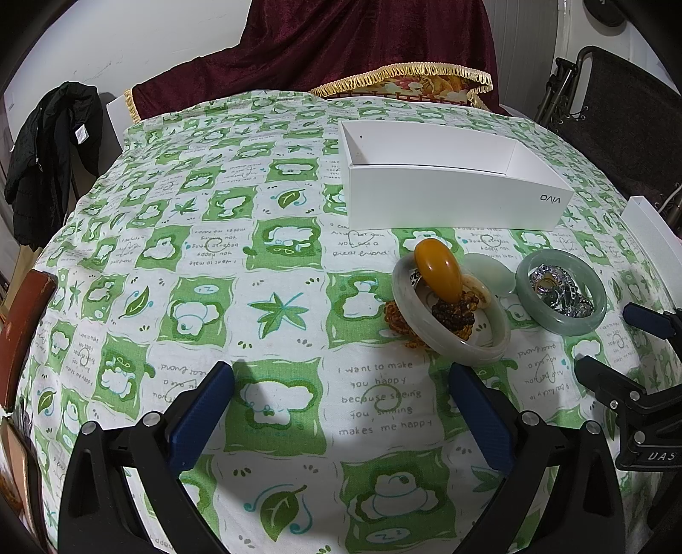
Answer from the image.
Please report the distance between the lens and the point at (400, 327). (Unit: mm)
123 millimetres, roughly.

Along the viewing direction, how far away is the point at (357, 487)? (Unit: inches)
3 inches, roughly.

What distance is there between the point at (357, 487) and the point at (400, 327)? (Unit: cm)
8 centimetres

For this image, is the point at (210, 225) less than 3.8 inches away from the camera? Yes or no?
no

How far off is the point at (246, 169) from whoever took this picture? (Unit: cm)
Looks like 22 centimetres.

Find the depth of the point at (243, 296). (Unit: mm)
136 millimetres.

